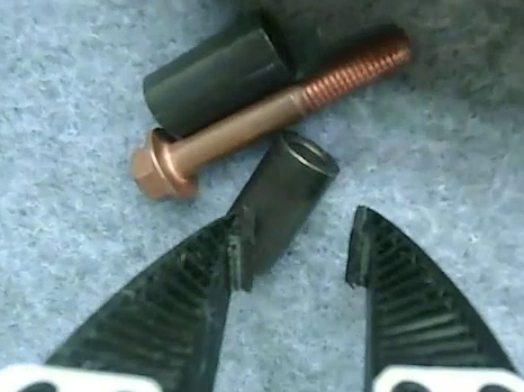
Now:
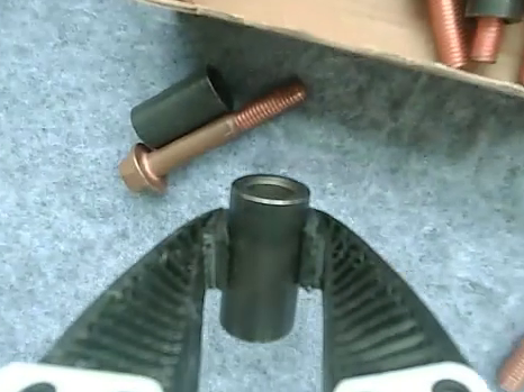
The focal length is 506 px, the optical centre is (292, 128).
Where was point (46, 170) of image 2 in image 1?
[24, 166]
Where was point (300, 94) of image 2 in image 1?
[403, 53]
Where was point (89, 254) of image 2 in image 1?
[91, 279]
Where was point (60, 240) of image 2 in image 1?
[49, 262]
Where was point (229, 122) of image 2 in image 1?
[294, 97]
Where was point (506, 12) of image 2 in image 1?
out of view
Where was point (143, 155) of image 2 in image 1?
[164, 146]
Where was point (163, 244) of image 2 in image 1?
on the gripper
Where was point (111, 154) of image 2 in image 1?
[116, 143]
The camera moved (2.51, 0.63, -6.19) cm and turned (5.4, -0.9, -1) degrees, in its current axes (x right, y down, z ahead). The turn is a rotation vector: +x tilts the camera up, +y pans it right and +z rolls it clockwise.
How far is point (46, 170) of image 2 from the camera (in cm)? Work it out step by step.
Same point in image 1: (24, 166)
Lens distortion: small
Without the rotation = (24, 166) rotated by (-5.4, 0.9, 1) degrees = (30, 209)
Disparity in y = 209 - 170 = 39 px
Pixels from centre = 209 - 128 = 81 px
Depth = (focal length * move down - pixels from centre * move ahead) / disparity = (506 * 0.63 - 81 * (-6.19)) / 39 = (318.78 - (-501.39)) / 39 = 820.17 / 39 = 21.0 cm
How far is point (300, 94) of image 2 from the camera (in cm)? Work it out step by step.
Same point in image 1: (403, 53)
Lens distortion: small
Without the rotation = (403, 53) rotated by (-5.4, 0.9, 1) degrees = (411, 103)
Disparity in x = 411 - 300 = 111 px
Pixels from centre = 411 - 292 = 119 px
Depth = (focal length * move right - pixels from centre * move ahead) / disparity = (506 * 2.51 - 119 * (-6.19)) / 111 = (1270.06 - (-736.61)) / 111 = 2006.67 / 111 = 18.1 cm
